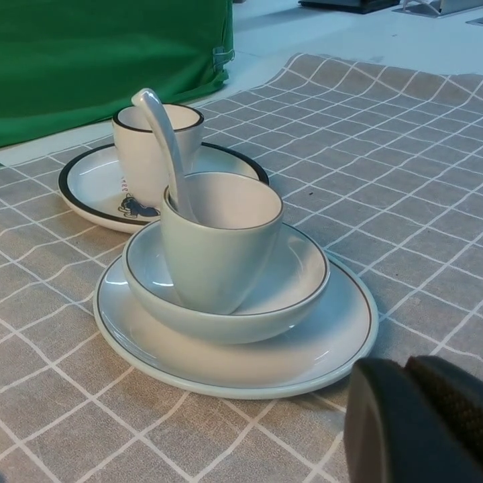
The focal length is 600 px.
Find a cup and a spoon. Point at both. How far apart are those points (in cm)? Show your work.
Cup: pixel (218, 249), depth ≈ 34.4 cm
Spoon: pixel (143, 99), depth ≈ 34.3 cm
Gap in the image plane ≈ 9.5 cm
Depth gap = 34.4 − 34.3 = 0.1 cm
Total distance = √(gap in the image plane² + depth gap²) = √(9.5² + 0.1²) = 9.5 cm
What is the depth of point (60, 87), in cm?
70.3
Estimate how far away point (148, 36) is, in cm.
76.9
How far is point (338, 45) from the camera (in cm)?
110.4
